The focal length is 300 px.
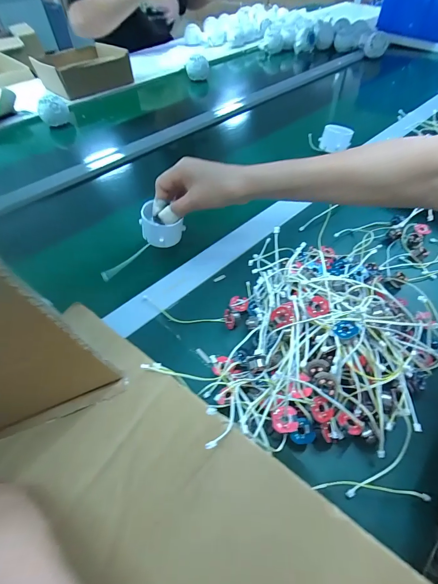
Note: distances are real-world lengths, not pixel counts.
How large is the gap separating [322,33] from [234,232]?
105.4cm

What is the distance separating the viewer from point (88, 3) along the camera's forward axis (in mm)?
952

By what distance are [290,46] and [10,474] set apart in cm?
136.5

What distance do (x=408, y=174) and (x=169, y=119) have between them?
837mm

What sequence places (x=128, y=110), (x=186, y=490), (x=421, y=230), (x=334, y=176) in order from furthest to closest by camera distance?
1. (x=128, y=110)
2. (x=421, y=230)
3. (x=334, y=176)
4. (x=186, y=490)

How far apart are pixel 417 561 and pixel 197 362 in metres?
0.217

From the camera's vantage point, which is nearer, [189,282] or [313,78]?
[189,282]

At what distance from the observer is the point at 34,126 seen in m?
0.752

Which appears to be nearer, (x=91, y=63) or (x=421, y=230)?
(x=421, y=230)

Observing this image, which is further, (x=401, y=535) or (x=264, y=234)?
(x=264, y=234)

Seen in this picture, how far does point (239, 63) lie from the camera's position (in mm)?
1090

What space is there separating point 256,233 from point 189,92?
707 millimetres

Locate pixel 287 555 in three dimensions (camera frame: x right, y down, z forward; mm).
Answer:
(37, 140, 161)

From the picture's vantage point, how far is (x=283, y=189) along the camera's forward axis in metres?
0.324

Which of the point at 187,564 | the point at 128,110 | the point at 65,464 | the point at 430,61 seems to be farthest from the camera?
the point at 430,61

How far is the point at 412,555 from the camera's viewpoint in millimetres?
209

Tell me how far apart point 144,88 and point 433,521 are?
109.8 cm

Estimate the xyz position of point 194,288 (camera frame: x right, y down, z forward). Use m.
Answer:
(-0.029, -0.004, 0.360)

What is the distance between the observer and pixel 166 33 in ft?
4.192

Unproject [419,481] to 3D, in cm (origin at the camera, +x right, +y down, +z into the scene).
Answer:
(15.8, 14.9, 23.8)

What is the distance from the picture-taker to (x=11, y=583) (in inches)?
4.96

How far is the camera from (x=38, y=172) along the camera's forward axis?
74.6cm

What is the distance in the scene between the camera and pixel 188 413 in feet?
0.700
